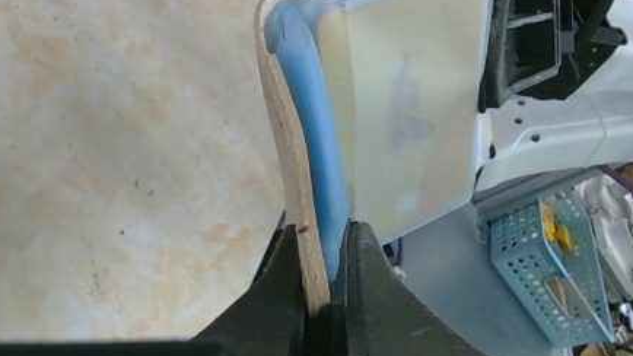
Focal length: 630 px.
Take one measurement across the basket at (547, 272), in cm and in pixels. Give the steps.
Real span ≈ 21.7 cm
Opposite edges: (531, 204), (567, 346)
Span in pixels = √((567 − 531)² + (346 − 204)²) = 146 px
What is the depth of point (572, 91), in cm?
38.9
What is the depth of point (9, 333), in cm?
29.8
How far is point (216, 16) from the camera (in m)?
0.572
